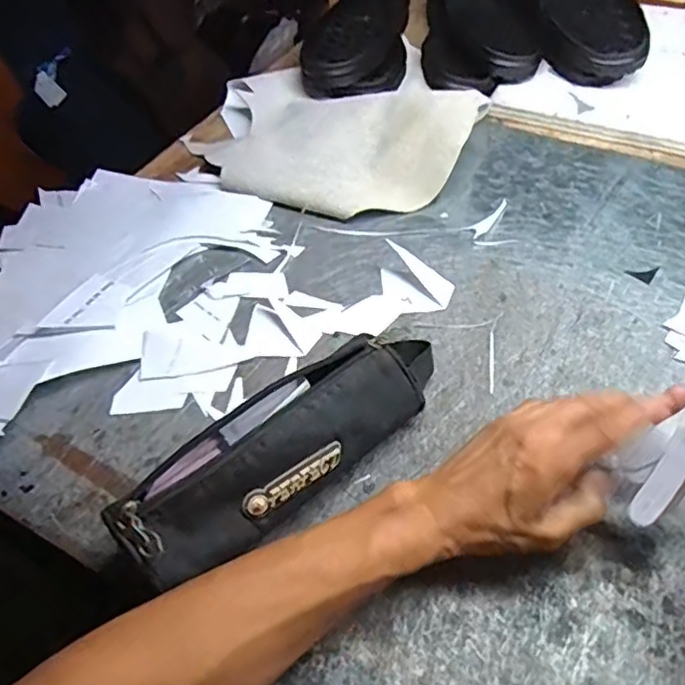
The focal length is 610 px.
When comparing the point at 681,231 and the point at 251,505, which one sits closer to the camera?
the point at 251,505

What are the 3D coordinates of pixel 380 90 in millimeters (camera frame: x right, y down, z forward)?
(47, -312, 742)

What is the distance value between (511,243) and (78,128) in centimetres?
132.3

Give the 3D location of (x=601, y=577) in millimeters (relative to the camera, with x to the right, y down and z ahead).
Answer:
(165, 150, 386)

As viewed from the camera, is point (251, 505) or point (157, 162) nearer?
point (251, 505)

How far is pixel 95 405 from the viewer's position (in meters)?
0.510

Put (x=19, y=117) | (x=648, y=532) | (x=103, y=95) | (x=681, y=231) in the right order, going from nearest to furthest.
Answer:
(x=648, y=532)
(x=681, y=231)
(x=19, y=117)
(x=103, y=95)

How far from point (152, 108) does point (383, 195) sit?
1349 millimetres

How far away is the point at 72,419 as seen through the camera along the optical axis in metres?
0.502

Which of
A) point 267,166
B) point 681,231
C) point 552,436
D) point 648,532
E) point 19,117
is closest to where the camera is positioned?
point 552,436

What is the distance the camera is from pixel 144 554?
14.08 inches

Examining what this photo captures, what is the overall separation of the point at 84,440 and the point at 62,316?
11.9 centimetres

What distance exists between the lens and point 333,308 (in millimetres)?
557

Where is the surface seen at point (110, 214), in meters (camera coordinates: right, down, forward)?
(-0.241, -0.134, 0.648)

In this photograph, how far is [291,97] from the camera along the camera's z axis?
0.793 m

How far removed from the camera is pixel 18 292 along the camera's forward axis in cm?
58.8

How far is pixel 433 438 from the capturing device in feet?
1.516

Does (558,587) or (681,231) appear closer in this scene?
(558,587)

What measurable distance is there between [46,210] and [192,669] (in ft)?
1.743

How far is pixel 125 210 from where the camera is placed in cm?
65.1

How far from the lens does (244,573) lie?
1.175ft

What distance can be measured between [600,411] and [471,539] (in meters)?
0.110

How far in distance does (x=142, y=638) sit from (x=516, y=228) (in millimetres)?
475
